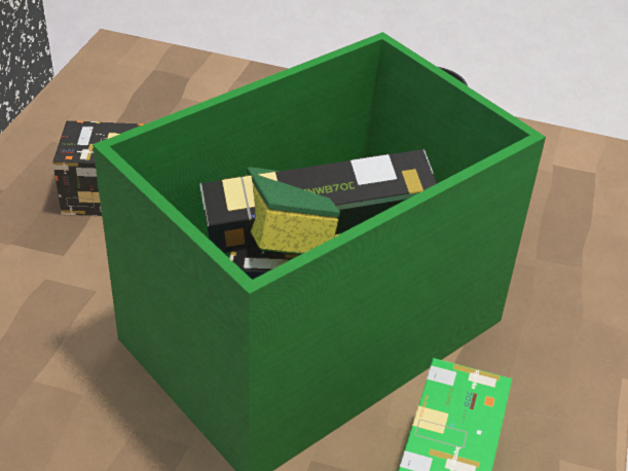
Input: How much distance separates the camera from the sponge at (290,215)? Tell me briefly.
Output: Depth: 76.7 cm.
Input: Give the depth of the spot at (473,294) relative to the camera. Tell me briefly.
Output: 87.5 cm.
Input: What's the distance to the spot at (223,445) from the camera position? Tell me briefly.
Output: Around 80.8 cm.
